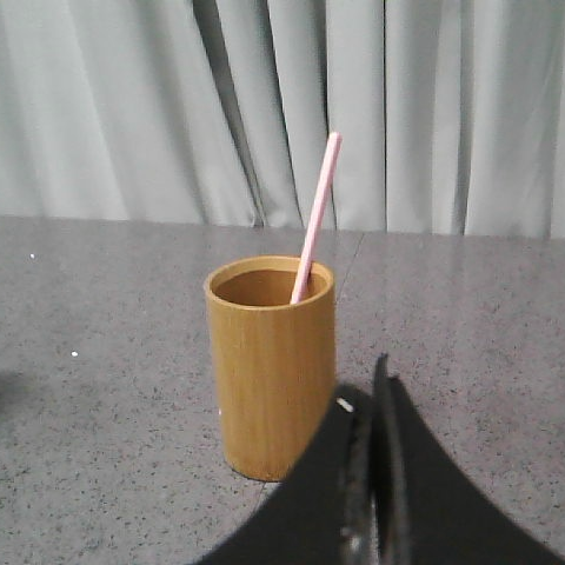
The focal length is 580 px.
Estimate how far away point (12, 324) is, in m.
0.584
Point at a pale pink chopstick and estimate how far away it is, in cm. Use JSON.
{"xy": [317, 217], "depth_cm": 37.5}
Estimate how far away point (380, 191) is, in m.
0.791
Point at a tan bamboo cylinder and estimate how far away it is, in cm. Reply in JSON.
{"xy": [271, 366], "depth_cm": 34.7}
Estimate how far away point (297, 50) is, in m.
0.729
